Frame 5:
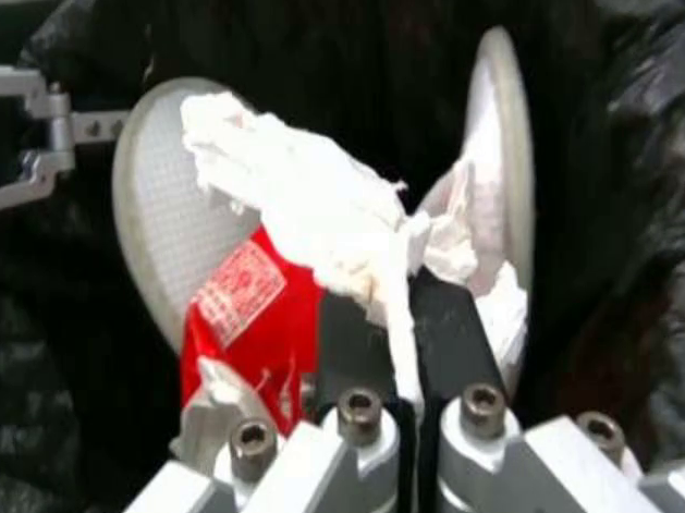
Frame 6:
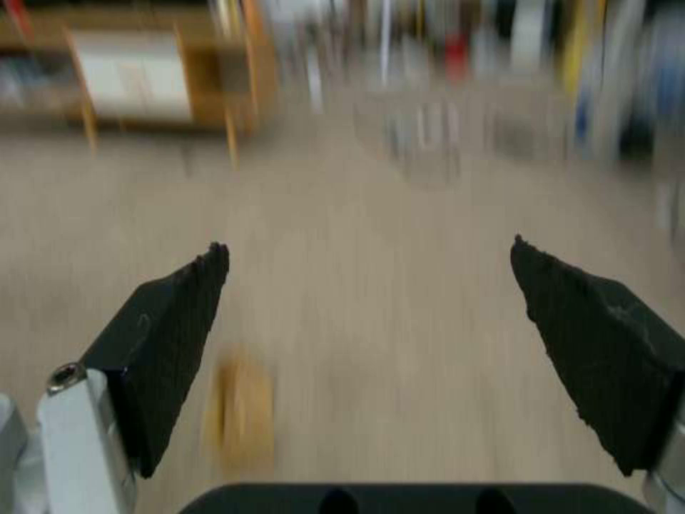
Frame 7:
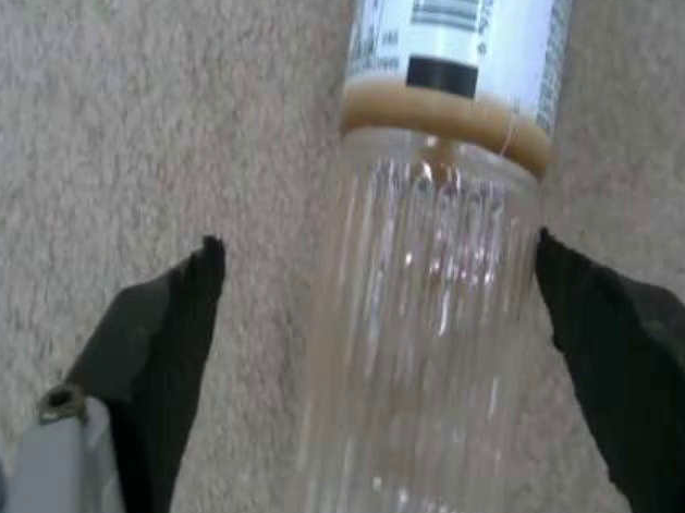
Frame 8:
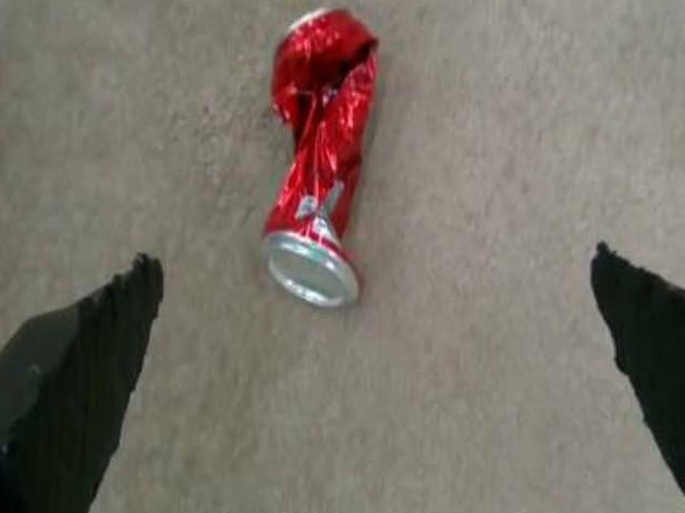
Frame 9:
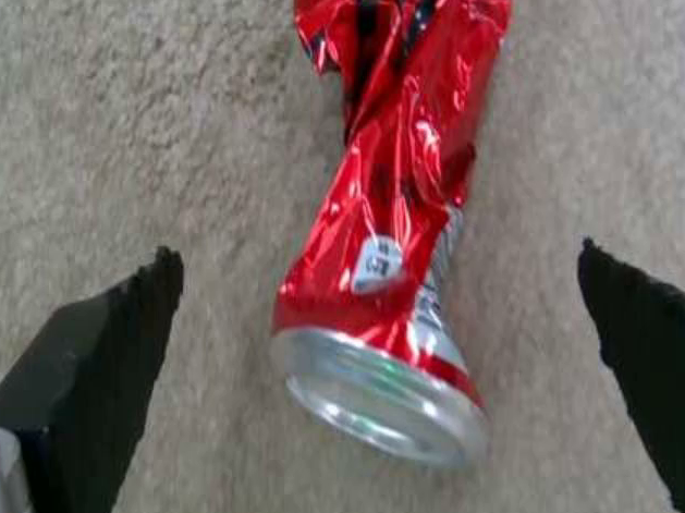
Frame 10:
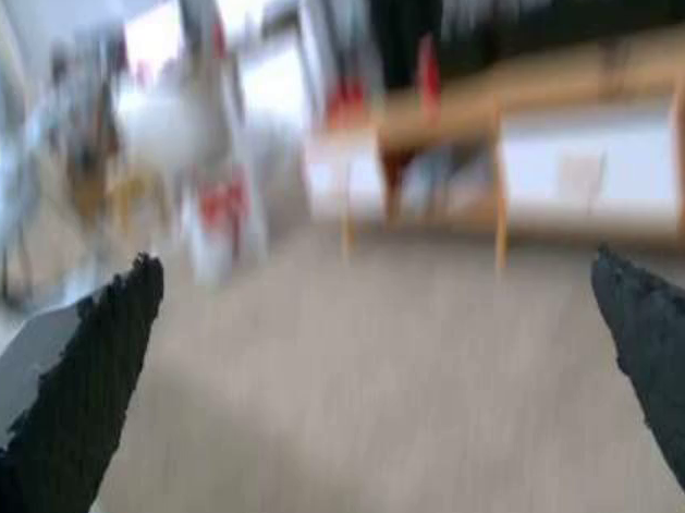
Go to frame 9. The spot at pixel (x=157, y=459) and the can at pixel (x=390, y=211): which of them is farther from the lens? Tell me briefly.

I think the spot at pixel (x=157, y=459).

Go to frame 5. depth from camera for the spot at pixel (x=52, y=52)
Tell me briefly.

Roughly 8.7 inches from the viewpoint.

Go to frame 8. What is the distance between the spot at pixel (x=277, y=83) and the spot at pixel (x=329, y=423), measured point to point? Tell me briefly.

roughly 5.5 inches

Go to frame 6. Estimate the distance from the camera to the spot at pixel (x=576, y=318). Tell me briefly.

The depth is 3.3 inches.

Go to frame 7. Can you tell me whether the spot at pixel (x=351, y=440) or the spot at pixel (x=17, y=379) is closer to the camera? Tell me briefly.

The spot at pixel (x=351, y=440) is in front.

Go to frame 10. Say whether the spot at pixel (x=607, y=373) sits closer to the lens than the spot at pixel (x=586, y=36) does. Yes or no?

yes

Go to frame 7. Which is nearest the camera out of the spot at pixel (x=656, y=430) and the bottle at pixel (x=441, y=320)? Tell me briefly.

The spot at pixel (x=656, y=430) is closest.

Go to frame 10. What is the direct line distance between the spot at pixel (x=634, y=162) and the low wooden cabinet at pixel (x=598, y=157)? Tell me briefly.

Straight line: 3.3 inches.

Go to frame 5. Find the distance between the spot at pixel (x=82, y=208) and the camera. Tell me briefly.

About 9.6 inches.

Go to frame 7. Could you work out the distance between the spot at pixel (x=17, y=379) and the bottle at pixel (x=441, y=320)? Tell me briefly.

About 5.8 inches.

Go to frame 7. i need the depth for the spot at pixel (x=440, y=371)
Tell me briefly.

I'd say 4.8 inches.

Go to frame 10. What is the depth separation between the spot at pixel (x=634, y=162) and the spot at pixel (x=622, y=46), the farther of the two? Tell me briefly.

by 7.7 inches

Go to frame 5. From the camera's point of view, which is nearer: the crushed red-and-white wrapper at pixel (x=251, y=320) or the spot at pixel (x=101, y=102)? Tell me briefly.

Looks like the crushed red-and-white wrapper at pixel (x=251, y=320).

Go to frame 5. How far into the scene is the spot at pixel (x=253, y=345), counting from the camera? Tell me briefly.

The spot at pixel (x=253, y=345) sits about 7.8 inches away.

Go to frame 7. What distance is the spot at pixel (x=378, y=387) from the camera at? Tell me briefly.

The camera is 4.9 inches from the spot at pixel (x=378, y=387).

